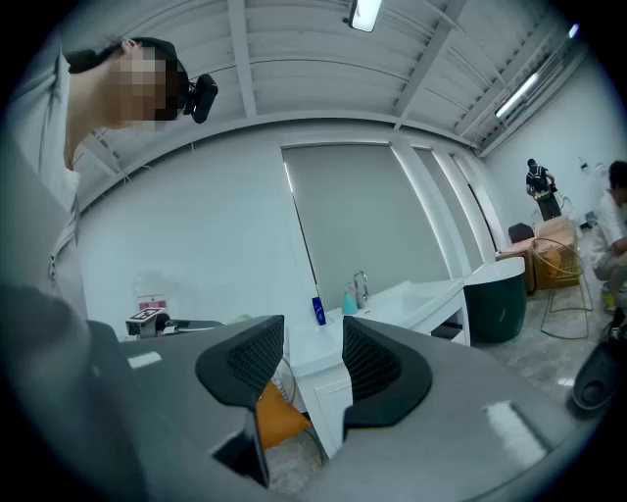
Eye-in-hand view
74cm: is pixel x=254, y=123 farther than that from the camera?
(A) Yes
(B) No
A
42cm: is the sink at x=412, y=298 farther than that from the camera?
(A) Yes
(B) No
A
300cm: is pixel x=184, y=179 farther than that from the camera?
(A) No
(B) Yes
A
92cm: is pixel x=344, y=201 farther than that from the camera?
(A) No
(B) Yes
B
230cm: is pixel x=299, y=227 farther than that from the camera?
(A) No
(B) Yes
A
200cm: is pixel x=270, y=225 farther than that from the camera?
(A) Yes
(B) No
B
